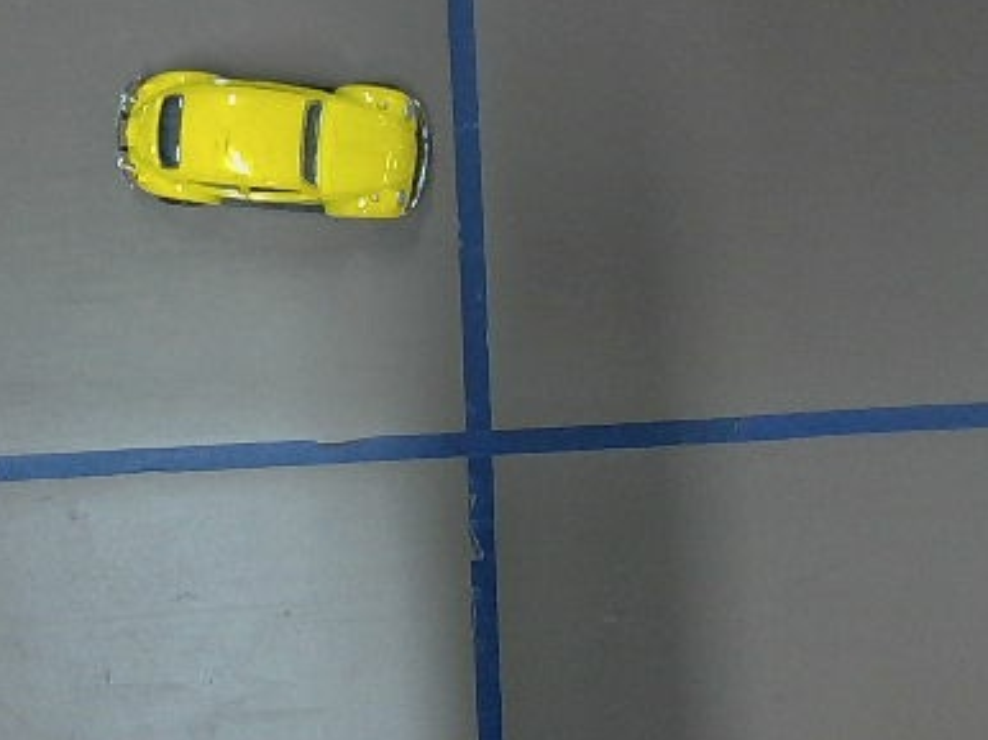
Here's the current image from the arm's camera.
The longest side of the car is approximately 11.4 cm.
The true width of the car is 4.3 cm.
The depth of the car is 42.1 cm.
